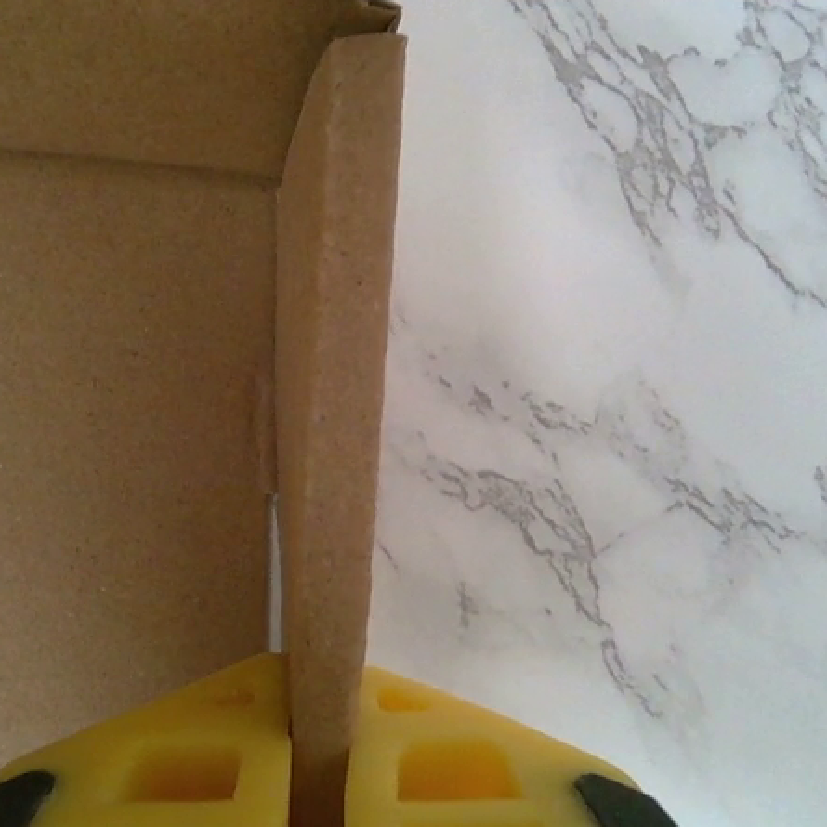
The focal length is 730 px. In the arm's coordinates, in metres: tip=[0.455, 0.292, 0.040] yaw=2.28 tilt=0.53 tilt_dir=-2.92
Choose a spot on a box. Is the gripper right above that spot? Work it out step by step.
Box: pixel (56, 220)
Where the gripper would land: (276, 644)
Gap right in the image: about -0.034 m
Gap up in the image: about 0.066 m
Image right, in the arm's axes = (cos(yaw), sin(yaw)) = (cos(2.28), sin(2.28)) = (-0.651, 0.759)
Image up, in the arm's axes = (-sin(yaw), cos(yaw)) = (-0.759, -0.651)
Move = gap right * image right + gap up * image up = -0.034 * (-0.651, 0.759) + 0.066 * (-0.759, -0.651) = (-0.028, -0.069) m
Goal = tip + move = (0.455, 0.292) + (-0.028, -0.069) = (0.427, 0.223) m
Distance to move = sqrt((-0.028)^2 + (-0.069)^2) = 0.074 m
Lined up (within 0.02 m)? 0.074 >= 0.02, so no
